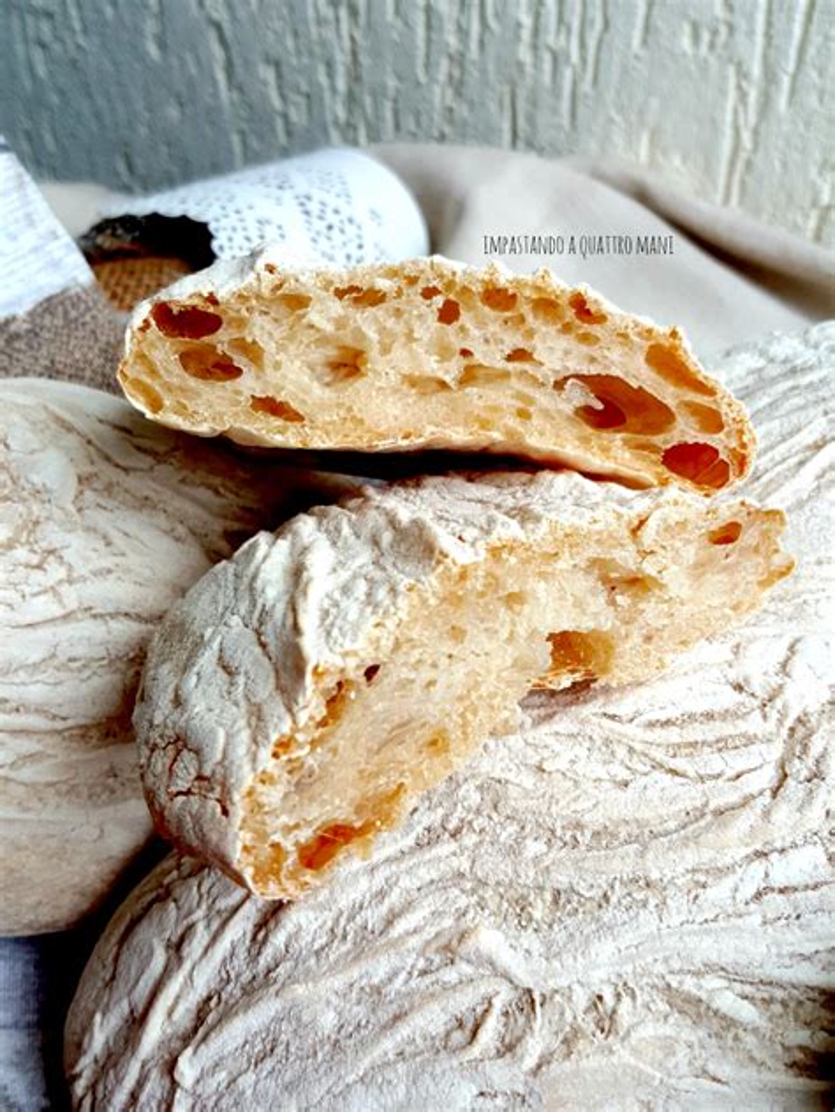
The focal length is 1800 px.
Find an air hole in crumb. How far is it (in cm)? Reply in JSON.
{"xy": [620, 406], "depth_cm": 31.6}
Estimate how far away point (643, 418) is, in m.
0.32
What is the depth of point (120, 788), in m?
0.31
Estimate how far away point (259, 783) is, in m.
0.26
